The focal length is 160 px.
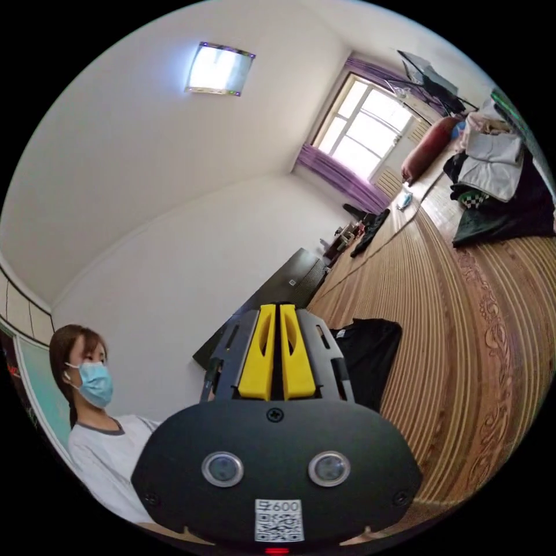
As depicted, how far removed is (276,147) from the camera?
14.541 ft

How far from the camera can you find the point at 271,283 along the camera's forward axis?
130.26 inches

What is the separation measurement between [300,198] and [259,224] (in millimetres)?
2404

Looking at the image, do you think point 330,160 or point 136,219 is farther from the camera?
point 330,160

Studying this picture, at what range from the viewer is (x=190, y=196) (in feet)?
11.408

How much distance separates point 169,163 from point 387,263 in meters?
3.922

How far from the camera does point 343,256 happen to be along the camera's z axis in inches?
127.02

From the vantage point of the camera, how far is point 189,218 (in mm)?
3438

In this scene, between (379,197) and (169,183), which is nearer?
(169,183)

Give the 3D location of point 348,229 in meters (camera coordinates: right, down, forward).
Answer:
(1.974, -1.496, 3.944)

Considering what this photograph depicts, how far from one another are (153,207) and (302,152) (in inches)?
241.46

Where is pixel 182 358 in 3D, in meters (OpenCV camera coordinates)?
(-1.463, 1.154, 2.219)

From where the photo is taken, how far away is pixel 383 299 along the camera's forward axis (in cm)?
89.6

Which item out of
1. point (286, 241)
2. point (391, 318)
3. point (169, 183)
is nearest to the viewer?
point (391, 318)

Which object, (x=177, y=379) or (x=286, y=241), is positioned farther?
(x=286, y=241)

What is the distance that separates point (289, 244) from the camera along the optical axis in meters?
4.046

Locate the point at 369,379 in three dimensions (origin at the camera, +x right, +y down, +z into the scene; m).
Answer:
(0.419, 0.408, 0.582)

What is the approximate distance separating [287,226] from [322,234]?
44.81 inches

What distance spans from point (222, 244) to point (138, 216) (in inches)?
79.19

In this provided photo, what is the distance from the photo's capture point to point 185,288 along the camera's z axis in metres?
2.729

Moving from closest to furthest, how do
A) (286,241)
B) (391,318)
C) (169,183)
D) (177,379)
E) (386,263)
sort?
(391,318) < (386,263) < (177,379) < (169,183) < (286,241)

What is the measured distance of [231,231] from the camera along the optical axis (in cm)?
364.3

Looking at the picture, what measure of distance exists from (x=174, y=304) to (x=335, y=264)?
10.991 feet
